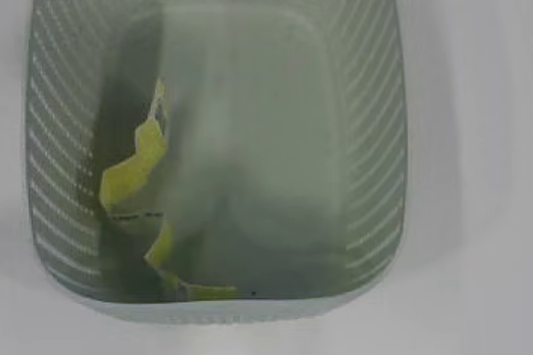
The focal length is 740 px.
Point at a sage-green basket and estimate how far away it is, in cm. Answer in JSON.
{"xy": [374, 133], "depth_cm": 35.0}
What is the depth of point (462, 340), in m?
0.363
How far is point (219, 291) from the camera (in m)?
0.351
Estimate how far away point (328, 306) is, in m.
0.277
